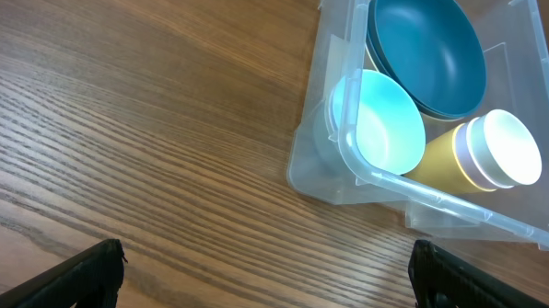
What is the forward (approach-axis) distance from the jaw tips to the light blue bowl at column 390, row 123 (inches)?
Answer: 10.4in.
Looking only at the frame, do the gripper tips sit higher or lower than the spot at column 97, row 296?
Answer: Higher.
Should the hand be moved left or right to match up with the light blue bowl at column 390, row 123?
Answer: Right.
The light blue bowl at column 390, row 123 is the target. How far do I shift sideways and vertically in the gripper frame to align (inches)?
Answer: Right 5.7in / down 2.3in.
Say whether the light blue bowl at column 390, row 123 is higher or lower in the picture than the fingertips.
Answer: Higher.
